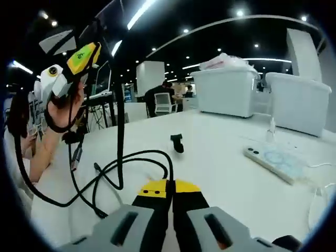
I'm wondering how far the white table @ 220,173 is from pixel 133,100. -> About 18.8 feet
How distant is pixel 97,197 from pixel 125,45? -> About 14.4 feet
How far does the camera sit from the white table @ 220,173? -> About 0.6 feet
